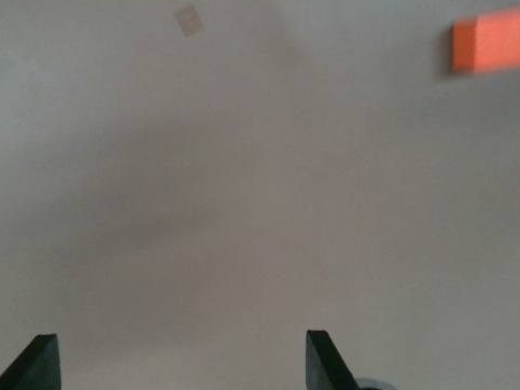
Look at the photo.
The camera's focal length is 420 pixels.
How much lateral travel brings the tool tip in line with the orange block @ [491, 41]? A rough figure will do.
From here, 0.29 metres right.

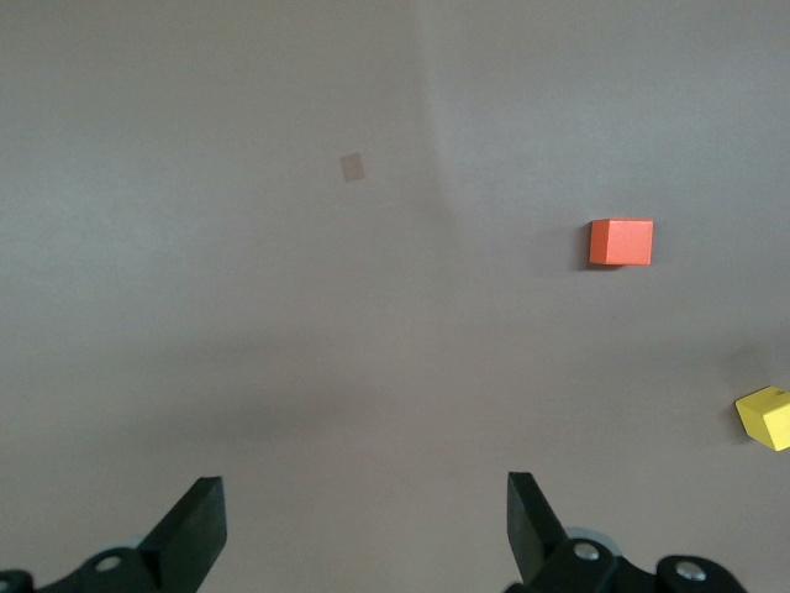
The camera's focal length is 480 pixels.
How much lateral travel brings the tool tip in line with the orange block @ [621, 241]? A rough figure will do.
From here, 0.25 metres right.

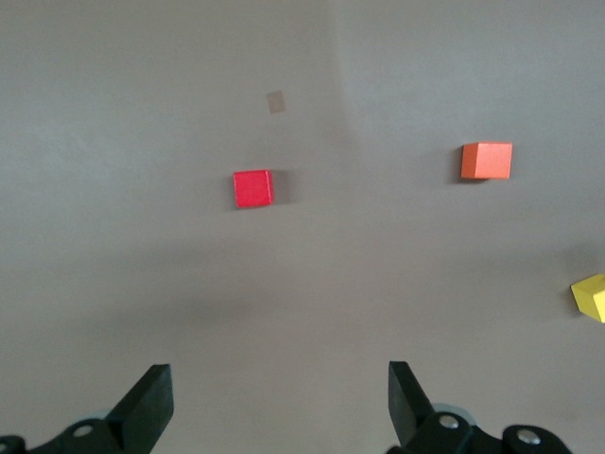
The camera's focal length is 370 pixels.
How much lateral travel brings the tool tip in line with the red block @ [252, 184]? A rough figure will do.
From here, 0.06 metres left.

